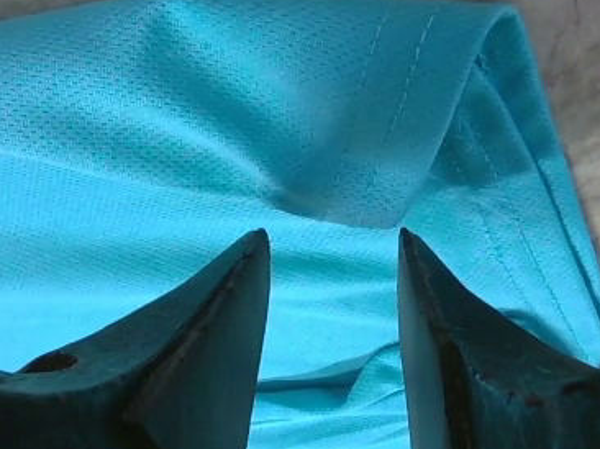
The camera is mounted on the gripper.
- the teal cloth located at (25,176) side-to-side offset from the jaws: 0.075 meters left.
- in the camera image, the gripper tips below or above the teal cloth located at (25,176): Below.
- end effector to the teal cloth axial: 0.017 meters.
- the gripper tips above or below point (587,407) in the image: Above.
